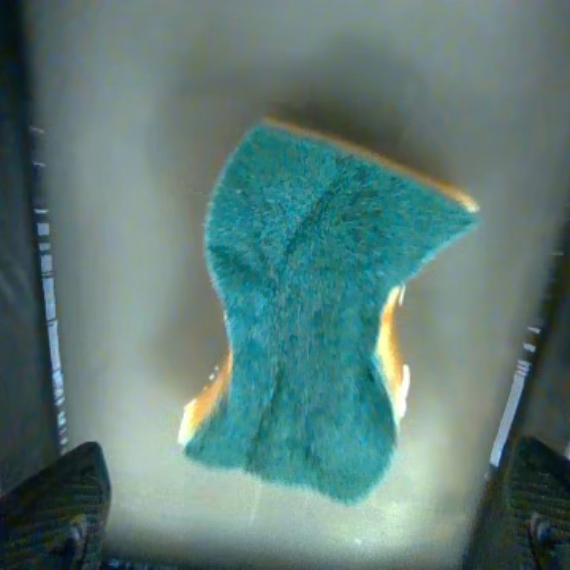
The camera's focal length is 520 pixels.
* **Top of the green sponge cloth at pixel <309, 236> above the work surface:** 3 centimeters.
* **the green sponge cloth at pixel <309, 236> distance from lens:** 14 centimeters.
